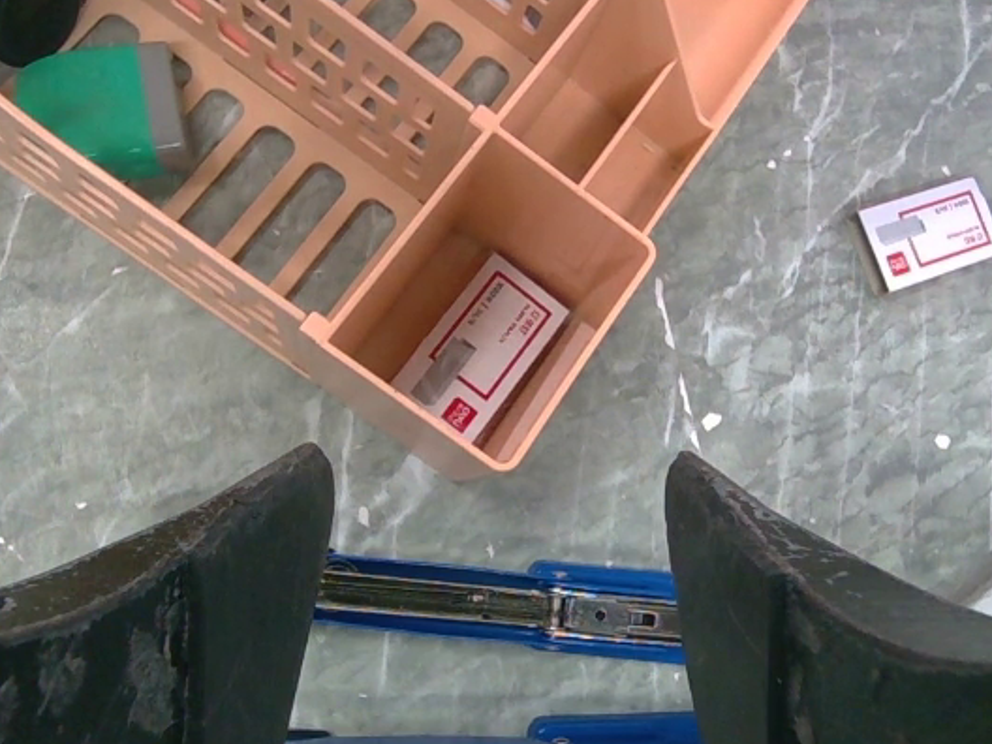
Give me the fingertip distance to the white-and-red box at (489, 339).
About 6.2 in.
